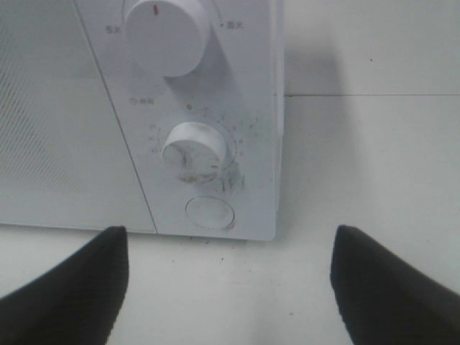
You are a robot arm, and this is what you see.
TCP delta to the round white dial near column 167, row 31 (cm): 3 to the left, 7 up, 7 forward
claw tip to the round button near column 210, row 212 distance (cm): 14
